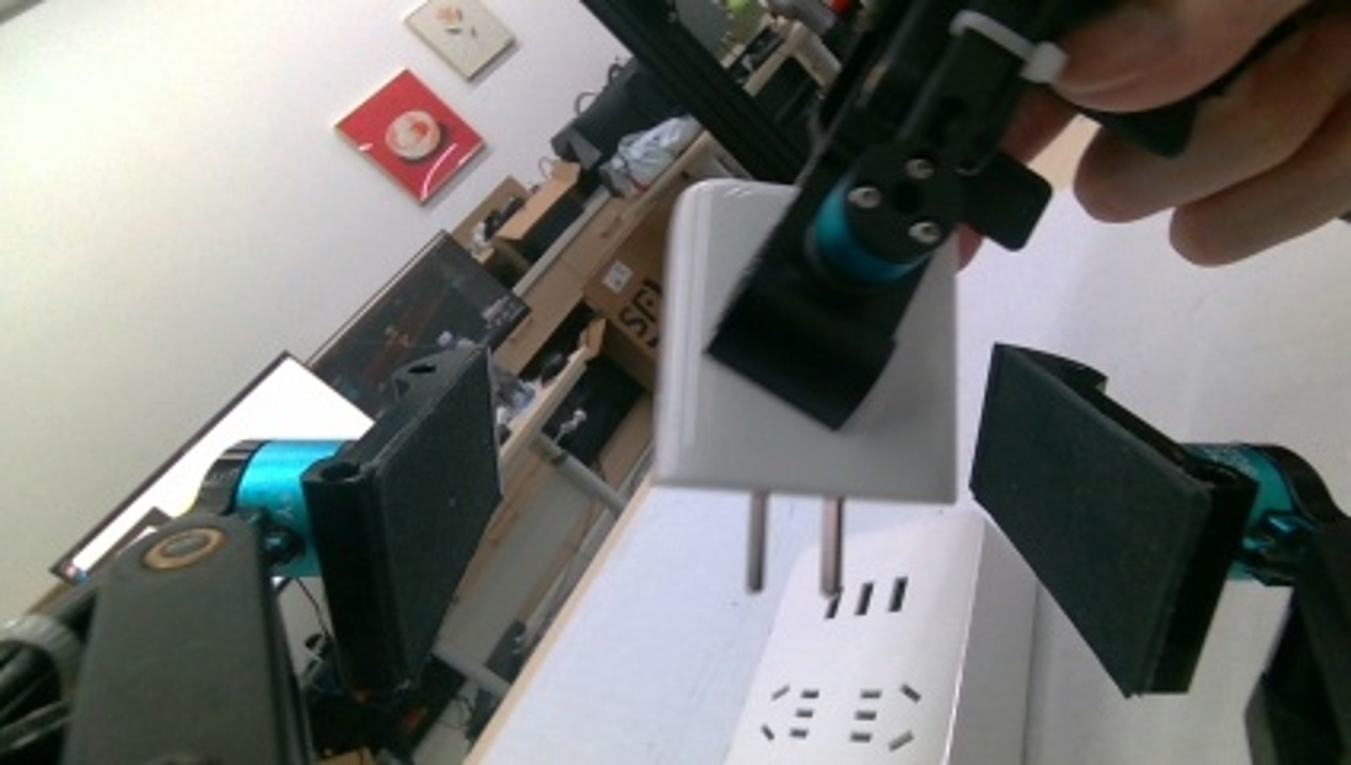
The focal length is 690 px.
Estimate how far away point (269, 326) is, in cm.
304.3
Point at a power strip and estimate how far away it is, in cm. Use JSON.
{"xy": [887, 686], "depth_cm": 19.9}
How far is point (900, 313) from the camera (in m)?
0.093
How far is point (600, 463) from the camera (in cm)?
284.0
